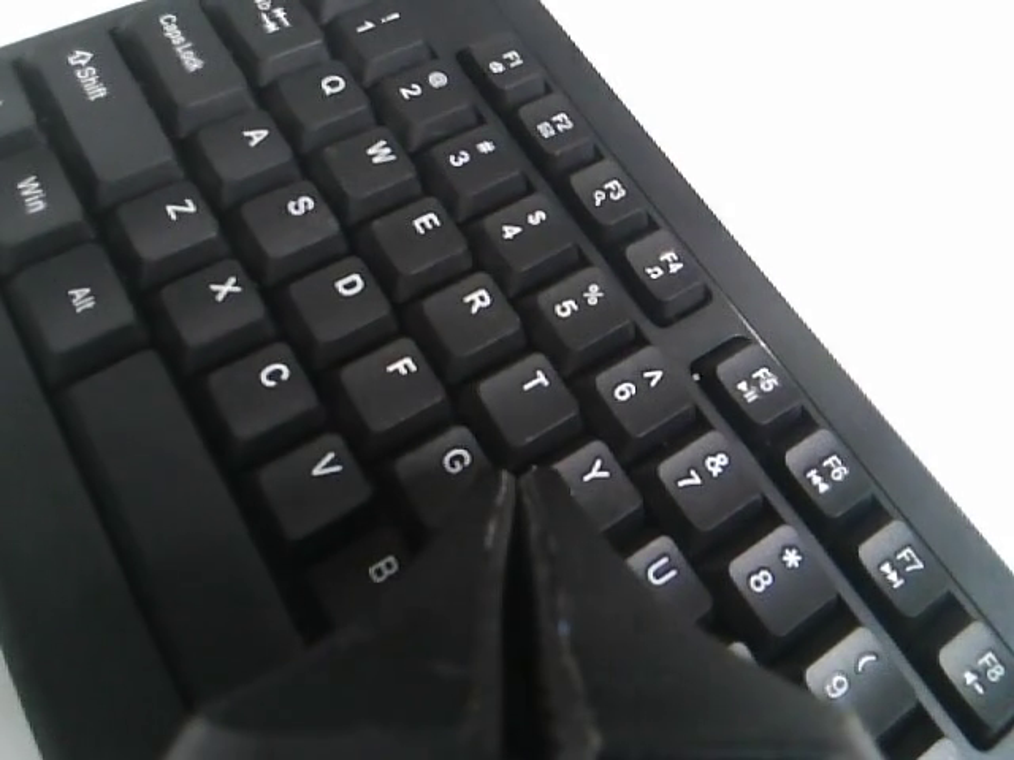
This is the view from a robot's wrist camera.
Before I do anything, I need to know how wide one of the keys is. (Unit: inches) Tell me briefly.
=> Just about 0.7 inches.
Let me know the depth of the keys. (Unit: inches) Tell me briefly.
=> Roughly 5.5 inches from the viewpoint.
